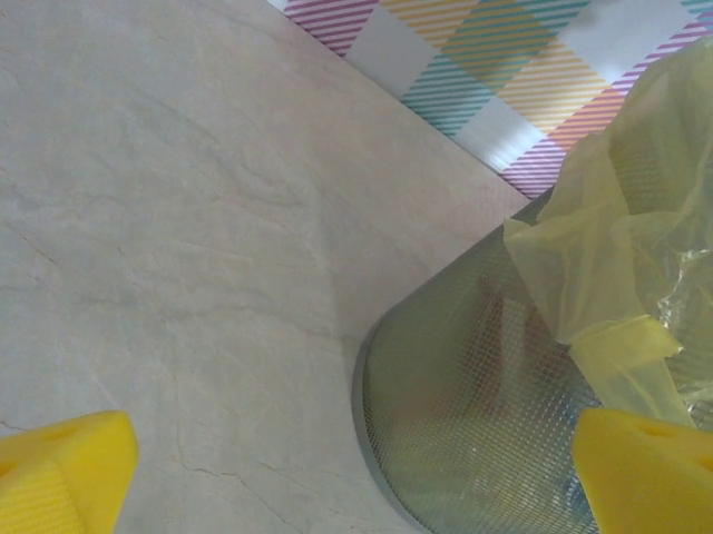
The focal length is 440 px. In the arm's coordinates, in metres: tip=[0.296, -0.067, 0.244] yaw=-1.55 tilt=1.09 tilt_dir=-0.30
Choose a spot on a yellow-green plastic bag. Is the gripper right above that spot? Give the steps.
Yellow-green plastic bag: pixel (619, 238)
Where the gripper would land: (155, 495)
Offset right in the image ≈ 0.087 m
Offset up in the image ≈ 0.066 m
Image right, in the arm's axes = (cos(yaw), sin(yaw)) = (cos(-1.55), sin(-1.55)) = (0.021, -1.000)
Image up, in the arm's axes = (-sin(yaw), cos(yaw)) = (1.000, 0.021)
Move = offset right × image right + offset up × image up = 0.087 × (0.021, -1.000) + 0.066 × (1.000, 0.021) = (0.068, -0.086) m
Target = tip + move = (0.296, -0.067) + (0.068, -0.086) = (0.364, -0.153) m
Distance to move = √(0.068² + (-0.086)²) = 0.110 m
Lined up (within 0.02 m)? 0.110 ≥ 0.02, so no
